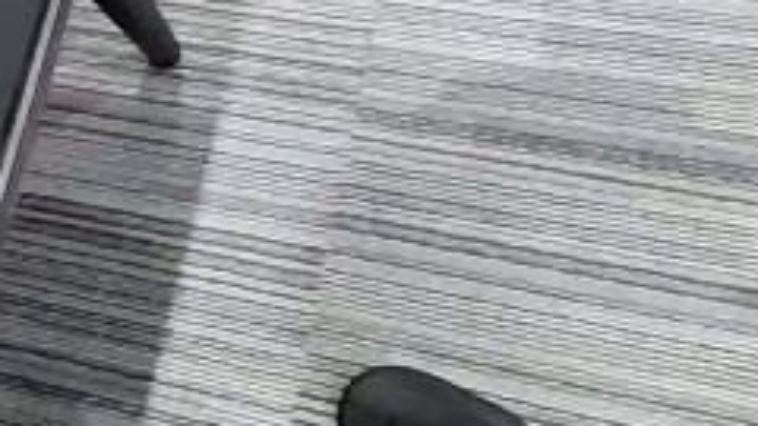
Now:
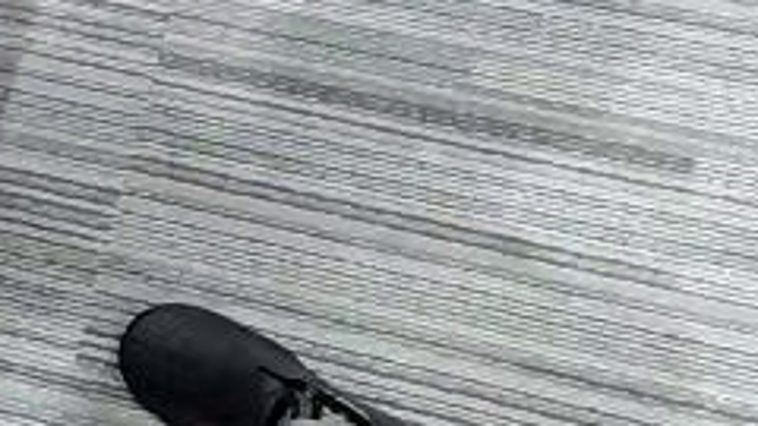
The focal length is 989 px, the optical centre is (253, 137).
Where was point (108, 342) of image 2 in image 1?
[325, 406]
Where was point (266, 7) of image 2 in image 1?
[465, 57]
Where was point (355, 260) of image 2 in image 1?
[580, 317]
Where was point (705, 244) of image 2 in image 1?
out of view
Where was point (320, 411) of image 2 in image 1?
out of view
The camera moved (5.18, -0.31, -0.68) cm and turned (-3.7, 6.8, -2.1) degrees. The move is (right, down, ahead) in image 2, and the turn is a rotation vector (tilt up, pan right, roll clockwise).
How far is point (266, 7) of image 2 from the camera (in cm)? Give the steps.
In image 1: (465, 57)
Lens distortion: small
Without the rotation = (465, 57) rotated by (3.7, -6.8, 2.1) degrees = (350, 0)
Parallax in x = 350 - 266 = 84 px
Pixels from centre = 350 - 253 = 97 px
Depth = (focal length · move right - pixels from centre · move ahead) / parallax = (989 · 5.18 - 97 · (-0.68)) / 84 = (5123.02 - (-65.96)) / 84 = 5188.98 / 84 = 61.8 cm
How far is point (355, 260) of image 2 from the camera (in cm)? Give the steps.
In image 1: (580, 317)
Lens distortion: small
Without the rotation = (580, 317) rotated by (3.7, -6.8, 2.1) degrees = (446, 256)
Parallax in x = 446 - 355 = 91 px
Pixels from centre = 446 - 253 = 193 px
Depth = (focal length · move right - pixels from centre · move ahead) / parallax = (989 · 5.18 - 193 · (-0.68)) / 91 = (5123.02 - (-131.24)) / 91 = 5254.26 / 91 = 57.7 cm
